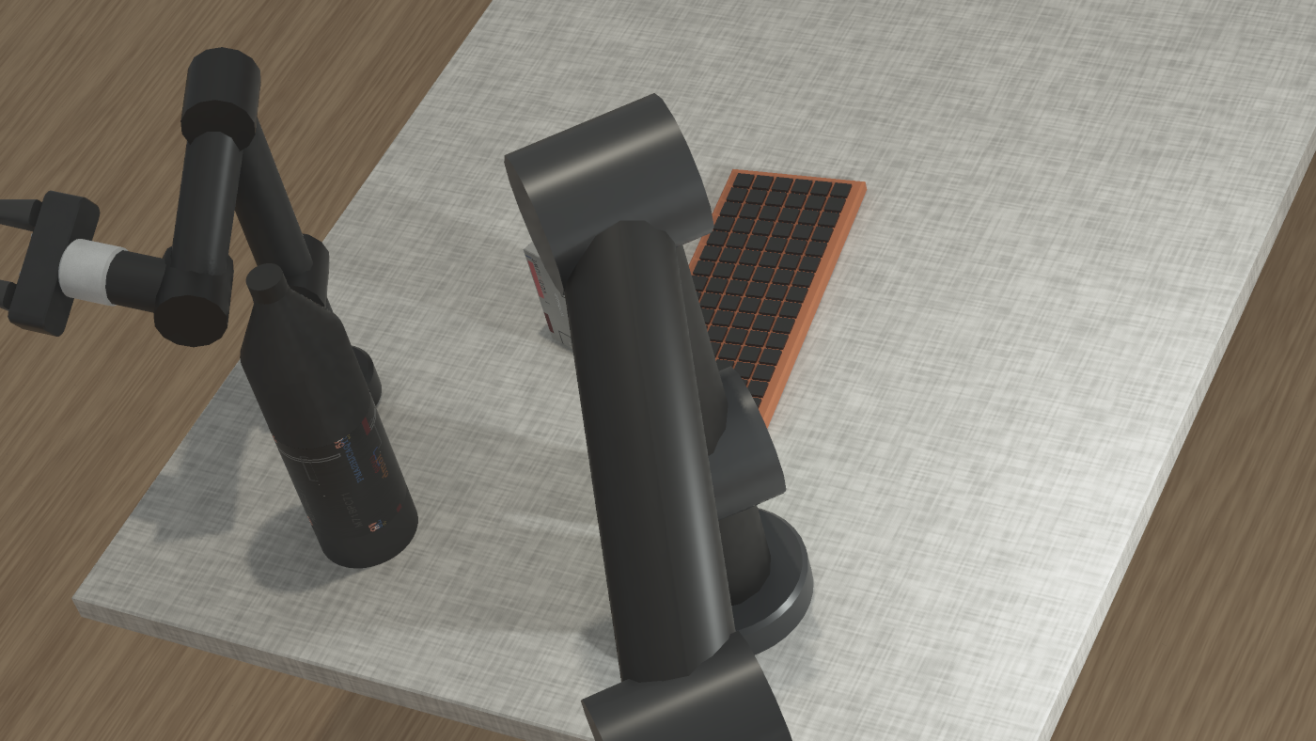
**Which one is less deep in the scene, the spot at (x=488, y=680) or the spot at (x=169, y=214)?
(1) the spot at (x=488, y=680)
(2) the spot at (x=169, y=214)**
(1)

**Judging from the image, how far is the keyboard @ (x=770, y=271) from the bottle @ (x=325, y=424)?
(1) 22 centimeters
(2) 97 centimeters
(3) 46 centimeters**
(3)

**Does the keyboard @ (x=770, y=271) fall at a range of less than 400 centimeters from the camera?
(1) No
(2) Yes**
(2)

**Between the spot at (x=488, y=680) and the spot at (x=1057, y=492), what's the distance?
(1) 49 centimeters
(2) 25 centimeters**
(1)

**depth from camera for the bottle @ (x=325, y=424)
(1) 86 centimeters
(2) 247 centimeters
(3) 146 centimeters
(4) 419 centimeters**
(2)

